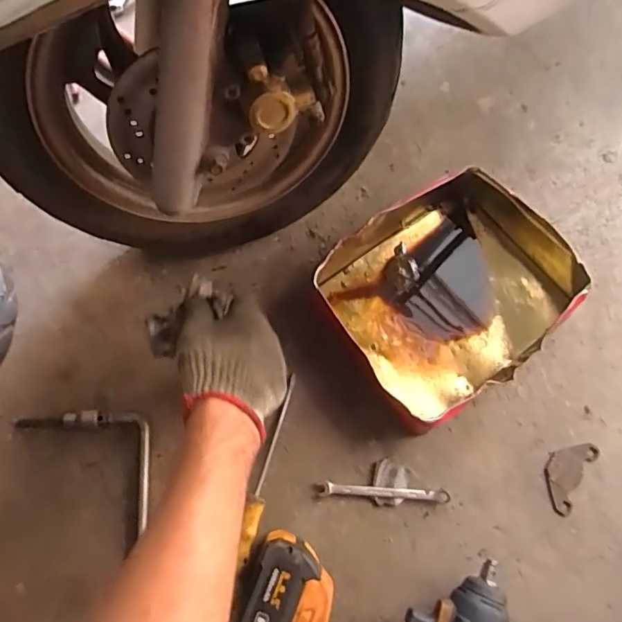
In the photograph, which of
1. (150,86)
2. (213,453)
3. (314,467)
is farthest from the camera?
(314,467)

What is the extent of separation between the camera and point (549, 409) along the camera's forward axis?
0.581m

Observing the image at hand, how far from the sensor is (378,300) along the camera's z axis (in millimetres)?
617

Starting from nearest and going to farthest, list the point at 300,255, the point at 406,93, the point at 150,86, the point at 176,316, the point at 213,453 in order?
the point at 213,453
the point at 150,86
the point at 176,316
the point at 300,255
the point at 406,93

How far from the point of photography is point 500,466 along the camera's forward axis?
557 millimetres

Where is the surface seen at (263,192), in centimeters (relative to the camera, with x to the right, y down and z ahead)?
(-5.3, -13.1, 56.0)

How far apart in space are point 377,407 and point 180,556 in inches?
12.74

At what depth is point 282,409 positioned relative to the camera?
571 mm

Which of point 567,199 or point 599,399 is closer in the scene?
point 599,399

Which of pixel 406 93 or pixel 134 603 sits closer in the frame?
pixel 134 603

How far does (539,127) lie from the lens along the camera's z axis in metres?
0.706

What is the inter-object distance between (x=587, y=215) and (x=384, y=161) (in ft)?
0.908

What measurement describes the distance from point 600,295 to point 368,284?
0.291 metres

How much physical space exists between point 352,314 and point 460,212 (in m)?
0.209

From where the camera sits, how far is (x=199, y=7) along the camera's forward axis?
0.311m

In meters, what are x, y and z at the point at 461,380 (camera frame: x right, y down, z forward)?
(0.175, 0.081, 0.585)

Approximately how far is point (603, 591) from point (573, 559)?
0.043 metres

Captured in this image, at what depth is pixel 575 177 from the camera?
2.254 feet

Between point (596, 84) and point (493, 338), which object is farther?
point (596, 84)

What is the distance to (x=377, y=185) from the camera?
0.670m

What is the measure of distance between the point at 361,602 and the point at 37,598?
1.056 feet

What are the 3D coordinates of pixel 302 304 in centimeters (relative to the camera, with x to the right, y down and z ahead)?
(-1.1, -0.8, 61.3)

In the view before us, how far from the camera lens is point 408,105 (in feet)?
2.330
